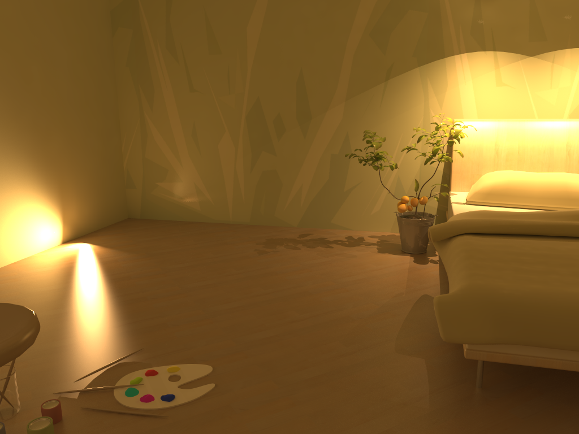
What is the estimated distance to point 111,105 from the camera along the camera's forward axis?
4.32 m

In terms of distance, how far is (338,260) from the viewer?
3324 mm

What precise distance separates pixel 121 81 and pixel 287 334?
306 centimetres

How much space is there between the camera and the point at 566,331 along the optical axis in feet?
5.09

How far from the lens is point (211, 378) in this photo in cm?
192

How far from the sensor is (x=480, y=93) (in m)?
3.62

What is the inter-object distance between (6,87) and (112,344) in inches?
80.3

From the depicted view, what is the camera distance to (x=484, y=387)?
1837mm

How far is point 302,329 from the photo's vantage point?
233 cm

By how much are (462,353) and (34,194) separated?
2982 mm

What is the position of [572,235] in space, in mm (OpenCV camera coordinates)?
(1251, 81, 2217)

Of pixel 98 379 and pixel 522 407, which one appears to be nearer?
pixel 522 407

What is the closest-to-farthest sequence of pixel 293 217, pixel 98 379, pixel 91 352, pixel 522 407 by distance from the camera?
pixel 522 407 → pixel 98 379 → pixel 91 352 → pixel 293 217

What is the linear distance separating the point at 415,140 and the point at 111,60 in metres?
2.64

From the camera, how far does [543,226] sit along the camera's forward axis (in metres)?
2.22

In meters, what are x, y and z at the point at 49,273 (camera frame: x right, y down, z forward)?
(-1.51, 0.35, 3.15)

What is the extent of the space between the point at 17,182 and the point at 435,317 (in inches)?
110

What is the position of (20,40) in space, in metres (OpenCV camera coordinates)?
(-1.79, -1.17, 3.34)

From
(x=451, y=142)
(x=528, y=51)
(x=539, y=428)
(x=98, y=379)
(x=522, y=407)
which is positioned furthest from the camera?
(x=528, y=51)

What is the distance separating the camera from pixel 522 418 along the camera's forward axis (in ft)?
5.44

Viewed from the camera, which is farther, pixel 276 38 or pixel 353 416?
pixel 276 38

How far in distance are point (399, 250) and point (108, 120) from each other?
8.76ft

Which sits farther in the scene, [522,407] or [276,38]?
[276,38]
